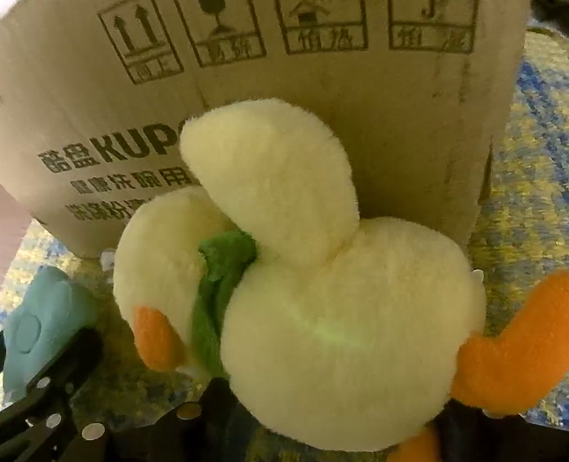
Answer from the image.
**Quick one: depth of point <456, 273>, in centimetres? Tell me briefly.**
The depth is 6.6 centimetres.

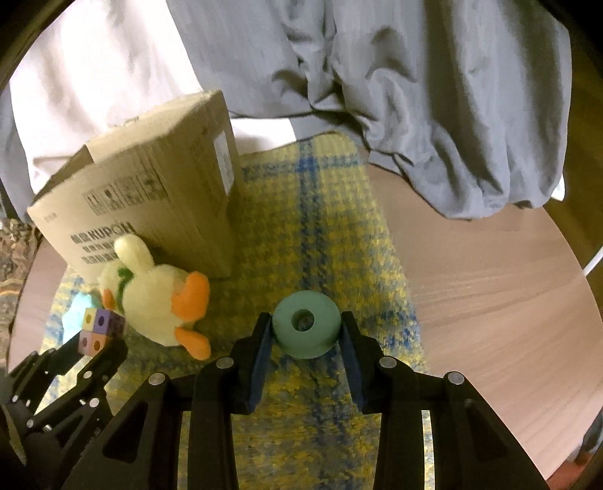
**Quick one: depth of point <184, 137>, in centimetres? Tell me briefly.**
The depth is 12.3 centimetres.

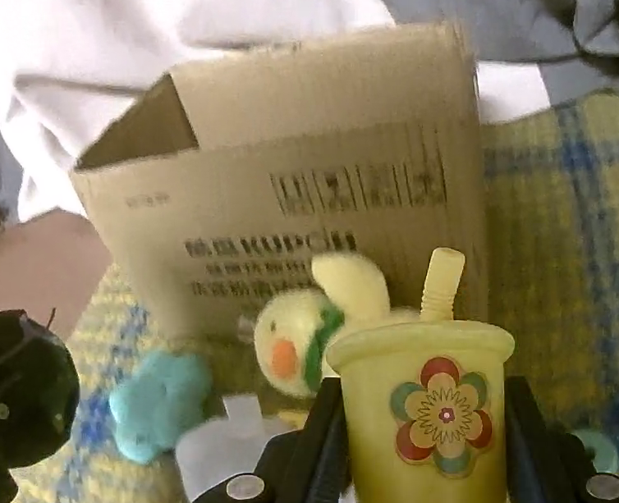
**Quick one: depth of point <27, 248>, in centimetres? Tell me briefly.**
The depth is 59.2 centimetres.

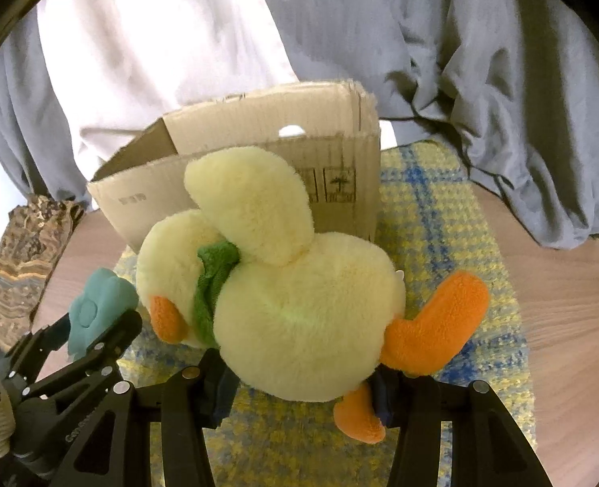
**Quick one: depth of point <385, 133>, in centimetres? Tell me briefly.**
The depth is 37.9 centimetres.

